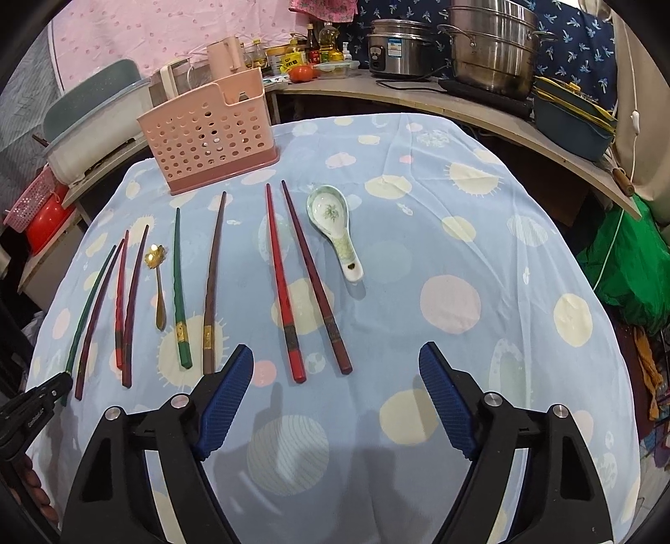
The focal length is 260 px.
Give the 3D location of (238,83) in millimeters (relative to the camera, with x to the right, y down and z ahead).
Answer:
(-142, -285, 274)

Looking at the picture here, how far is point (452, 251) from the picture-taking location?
0.652ft

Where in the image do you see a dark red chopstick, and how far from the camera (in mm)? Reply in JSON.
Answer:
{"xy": [316, 280], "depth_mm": 193}

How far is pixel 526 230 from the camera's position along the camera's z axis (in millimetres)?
203

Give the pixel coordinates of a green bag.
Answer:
(624, 268)

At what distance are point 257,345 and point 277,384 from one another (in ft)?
0.108

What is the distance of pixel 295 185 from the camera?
0.944 ft

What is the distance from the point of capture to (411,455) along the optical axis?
4.44 inches

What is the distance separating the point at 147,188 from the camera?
367mm

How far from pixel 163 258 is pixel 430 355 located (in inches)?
10.75

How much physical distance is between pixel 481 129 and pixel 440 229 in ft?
1.335

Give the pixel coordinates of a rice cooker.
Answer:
(398, 46)

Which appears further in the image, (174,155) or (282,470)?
(174,155)

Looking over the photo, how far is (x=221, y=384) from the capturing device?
7.8cm

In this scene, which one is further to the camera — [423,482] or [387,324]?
[387,324]

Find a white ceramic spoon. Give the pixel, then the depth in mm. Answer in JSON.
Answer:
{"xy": [335, 226], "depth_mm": 228}

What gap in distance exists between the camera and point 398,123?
1.237 ft

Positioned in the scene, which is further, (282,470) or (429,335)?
(429,335)

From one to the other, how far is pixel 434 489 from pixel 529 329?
124 mm

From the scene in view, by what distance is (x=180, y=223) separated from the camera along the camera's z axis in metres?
0.274

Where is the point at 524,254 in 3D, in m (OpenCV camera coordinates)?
(0.167, -0.024, 0.186)
